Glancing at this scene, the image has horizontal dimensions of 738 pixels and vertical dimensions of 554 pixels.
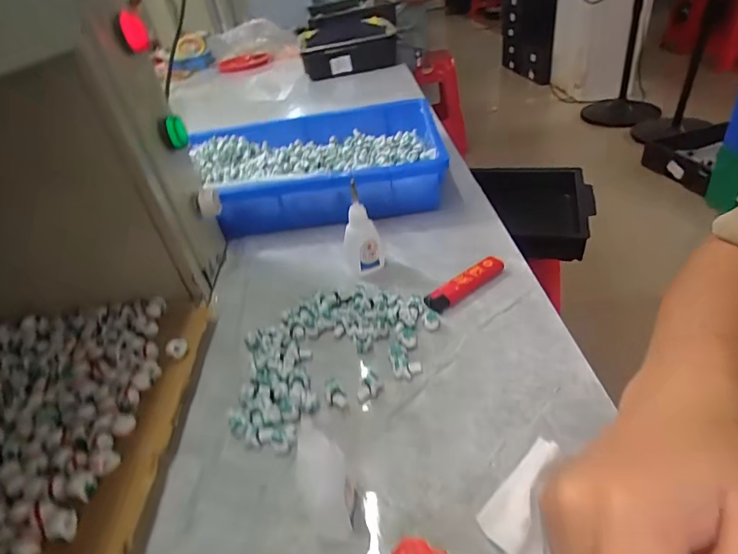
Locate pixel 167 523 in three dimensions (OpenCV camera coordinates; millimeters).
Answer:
(-114, 139, 242)

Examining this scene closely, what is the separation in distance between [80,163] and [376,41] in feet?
2.684

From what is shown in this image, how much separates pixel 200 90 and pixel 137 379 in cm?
139.0

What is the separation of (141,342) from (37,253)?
26.8 cm

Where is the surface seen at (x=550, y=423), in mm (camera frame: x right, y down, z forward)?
(107, 86, 254)

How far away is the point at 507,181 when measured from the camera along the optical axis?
95.2cm

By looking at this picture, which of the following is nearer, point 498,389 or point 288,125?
point 498,389

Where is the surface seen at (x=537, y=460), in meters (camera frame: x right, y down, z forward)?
(0.089, 0.097, 0.227)

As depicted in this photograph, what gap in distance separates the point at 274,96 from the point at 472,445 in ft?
4.800

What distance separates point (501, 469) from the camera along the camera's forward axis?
0.776 feet

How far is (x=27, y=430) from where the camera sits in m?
0.283

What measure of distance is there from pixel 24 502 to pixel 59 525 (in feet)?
0.112

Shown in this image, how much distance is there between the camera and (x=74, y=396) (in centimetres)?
30.1

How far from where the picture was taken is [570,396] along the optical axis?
0.875ft

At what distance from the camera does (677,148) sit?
6.899 ft

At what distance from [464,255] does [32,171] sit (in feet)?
1.508

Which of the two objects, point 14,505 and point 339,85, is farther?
point 339,85

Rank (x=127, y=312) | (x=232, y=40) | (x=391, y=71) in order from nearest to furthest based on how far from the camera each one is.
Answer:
(x=127, y=312) → (x=391, y=71) → (x=232, y=40)

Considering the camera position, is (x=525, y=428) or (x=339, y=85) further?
(x=339, y=85)

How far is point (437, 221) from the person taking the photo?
1.504ft

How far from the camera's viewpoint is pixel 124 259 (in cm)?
50.1

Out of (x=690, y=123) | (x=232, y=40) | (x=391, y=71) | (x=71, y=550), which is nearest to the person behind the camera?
(x=71, y=550)

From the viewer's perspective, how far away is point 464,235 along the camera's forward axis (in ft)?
1.429
